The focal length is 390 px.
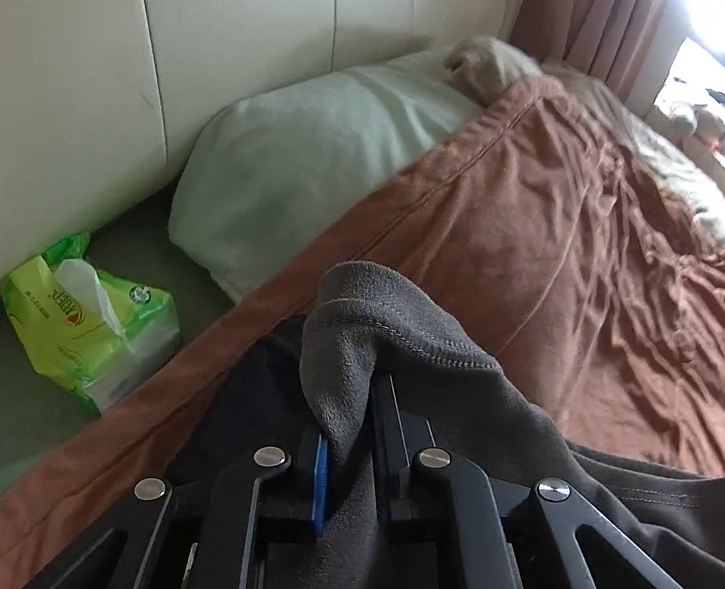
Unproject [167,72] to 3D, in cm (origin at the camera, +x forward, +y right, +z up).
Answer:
(21.8, -13.8, 15.7)

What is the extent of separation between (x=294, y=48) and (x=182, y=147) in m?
0.150

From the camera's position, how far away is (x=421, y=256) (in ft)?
0.845

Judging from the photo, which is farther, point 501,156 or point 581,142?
point 581,142

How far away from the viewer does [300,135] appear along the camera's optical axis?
0.936 ft

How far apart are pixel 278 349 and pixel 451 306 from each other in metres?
0.118

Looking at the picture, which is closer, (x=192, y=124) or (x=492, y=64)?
(x=192, y=124)

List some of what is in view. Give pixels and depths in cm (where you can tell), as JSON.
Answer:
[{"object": "grey garment", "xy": [411, 379], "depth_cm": 12.5}, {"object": "brown blanket", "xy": [632, 285], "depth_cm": 45.4}, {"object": "pale pillow", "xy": [297, 171], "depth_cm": 27.9}, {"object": "cream headboard", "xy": [95, 31], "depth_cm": 15.1}, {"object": "green sheet", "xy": [0, 398]}]

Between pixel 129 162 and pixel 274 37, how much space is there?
17.2 centimetres

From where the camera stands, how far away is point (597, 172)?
1.398 feet

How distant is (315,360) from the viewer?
10.6 centimetres

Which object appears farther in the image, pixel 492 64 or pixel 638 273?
pixel 638 273

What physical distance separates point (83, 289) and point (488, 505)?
0.251 metres

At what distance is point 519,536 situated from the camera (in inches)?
2.54

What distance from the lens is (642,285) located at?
46.6 centimetres

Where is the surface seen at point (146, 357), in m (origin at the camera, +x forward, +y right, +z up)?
(0.226, -0.141, -0.043)

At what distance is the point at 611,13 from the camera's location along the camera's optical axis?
0.865m

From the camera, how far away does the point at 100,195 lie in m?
0.230
